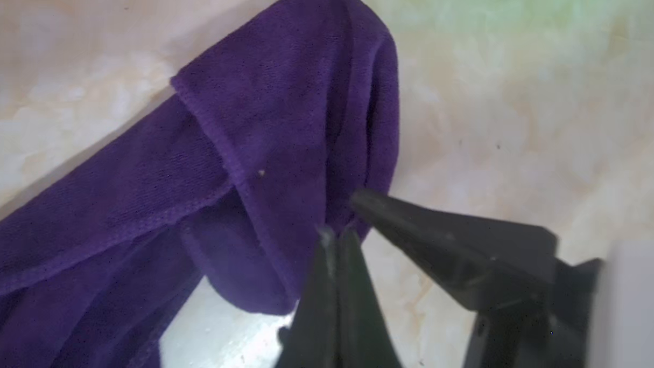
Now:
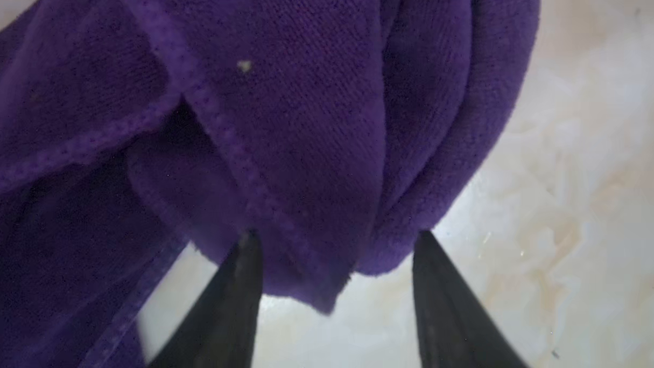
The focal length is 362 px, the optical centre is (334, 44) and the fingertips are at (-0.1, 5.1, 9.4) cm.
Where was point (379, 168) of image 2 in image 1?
[321, 224]
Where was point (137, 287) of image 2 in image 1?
[166, 313]
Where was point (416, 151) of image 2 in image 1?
[340, 217]
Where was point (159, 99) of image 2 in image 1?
[217, 189]
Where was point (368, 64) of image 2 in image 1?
[319, 173]
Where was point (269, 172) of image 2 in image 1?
[271, 227]
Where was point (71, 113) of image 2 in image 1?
[167, 196]
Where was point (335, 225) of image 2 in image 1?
[302, 257]
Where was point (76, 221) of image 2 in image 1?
[145, 261]
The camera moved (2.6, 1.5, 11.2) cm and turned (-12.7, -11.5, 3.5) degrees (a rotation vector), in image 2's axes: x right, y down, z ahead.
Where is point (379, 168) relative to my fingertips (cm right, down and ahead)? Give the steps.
Match in image 1: (321, 224)
Lens distortion: small, but non-square pixels can throw off triangulation
Depth ≈ 9.8 cm
Right of the camera ≈ 1.2 cm
Down from the camera ≈ 3.1 cm
From the fingertips = (right, down, depth) - fingertips = (1.2, 3.1, 9.8) - (-0.1, 5.1, 9.4) = (1.3, -2.0, 0.4) cm
Between the fingers? maybe
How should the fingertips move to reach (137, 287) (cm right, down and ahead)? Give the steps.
Match in image 1: (166, 313)
Lens distortion: small
With the camera's turn undone = (166, 313) rotated by (12.7, 11.5, -3.5) degrees = (273, 199)
Shift in x = 273 - 137 = 136 px
Pixels from centre = 273 - 334 = -61 px
Depth = (focal length · move right - pixels from centre · move ahead) / shift = (362 · 2.6 - (-61) · 11.2) / 136 = (941.2 - (-683.2)) / 136 = 1624.4 / 136 = 11.9 cm
Right of the camera ≈ -6.5 cm
Down from the camera ≈ 7.5 cm
From the fingertips = (right, down, depth) - fingertips = (-6.5, 7.5, 11.9) - (-0.1, 5.1, 9.4) = (-6.4, 2.4, 2.5) cm
Between the fingers? no
